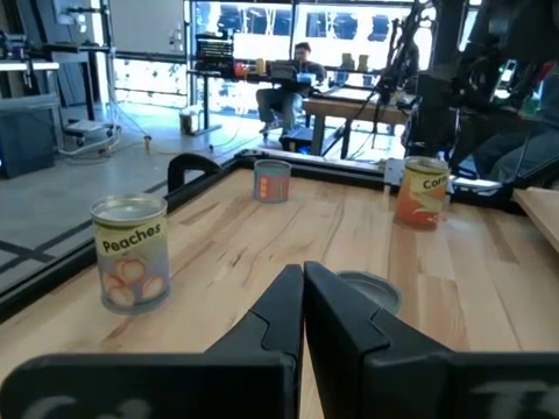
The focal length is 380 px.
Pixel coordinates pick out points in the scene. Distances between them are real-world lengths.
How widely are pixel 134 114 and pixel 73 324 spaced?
489.8cm

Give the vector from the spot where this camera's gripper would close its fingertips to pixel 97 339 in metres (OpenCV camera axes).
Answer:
(-0.166, 0.094, 0.212)

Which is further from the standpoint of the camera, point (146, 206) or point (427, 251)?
point (427, 251)

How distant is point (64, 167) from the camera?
10.947 feet

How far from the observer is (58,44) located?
3.655 metres

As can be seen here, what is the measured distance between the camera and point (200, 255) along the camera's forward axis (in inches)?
18.38

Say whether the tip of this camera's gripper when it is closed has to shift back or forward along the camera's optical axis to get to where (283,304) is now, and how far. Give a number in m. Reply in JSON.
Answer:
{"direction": "back", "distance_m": 0.032}

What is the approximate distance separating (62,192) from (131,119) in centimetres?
209.7

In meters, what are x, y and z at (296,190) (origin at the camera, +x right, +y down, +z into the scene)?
(0.031, -0.036, 0.713)

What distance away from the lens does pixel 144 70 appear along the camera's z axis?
177.43 inches

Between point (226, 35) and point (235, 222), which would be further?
point (226, 35)

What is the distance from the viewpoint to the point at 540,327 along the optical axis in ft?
1.278

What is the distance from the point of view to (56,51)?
3656mm

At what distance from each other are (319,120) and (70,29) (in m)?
3.404

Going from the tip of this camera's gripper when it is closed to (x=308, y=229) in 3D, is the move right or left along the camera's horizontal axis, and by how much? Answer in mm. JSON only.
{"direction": "right", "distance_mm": 35}

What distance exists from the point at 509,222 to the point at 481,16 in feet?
1.119

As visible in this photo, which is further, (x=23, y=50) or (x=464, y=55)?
(x=23, y=50)

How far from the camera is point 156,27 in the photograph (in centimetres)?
414.1

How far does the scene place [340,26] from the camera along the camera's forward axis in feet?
12.457

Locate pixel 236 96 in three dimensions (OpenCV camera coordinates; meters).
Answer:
(-0.541, -1.427, 4.742)

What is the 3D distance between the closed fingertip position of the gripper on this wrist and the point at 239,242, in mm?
403

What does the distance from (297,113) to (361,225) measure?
331.3cm

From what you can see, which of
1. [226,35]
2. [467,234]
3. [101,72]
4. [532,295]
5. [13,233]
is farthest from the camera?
[101,72]

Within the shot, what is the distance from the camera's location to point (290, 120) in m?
3.741

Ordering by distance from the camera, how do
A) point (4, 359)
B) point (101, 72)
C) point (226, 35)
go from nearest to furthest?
point (4, 359), point (226, 35), point (101, 72)

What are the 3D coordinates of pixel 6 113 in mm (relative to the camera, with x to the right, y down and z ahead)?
(-2142, -753, 2858)

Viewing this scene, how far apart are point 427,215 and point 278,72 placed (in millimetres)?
3264
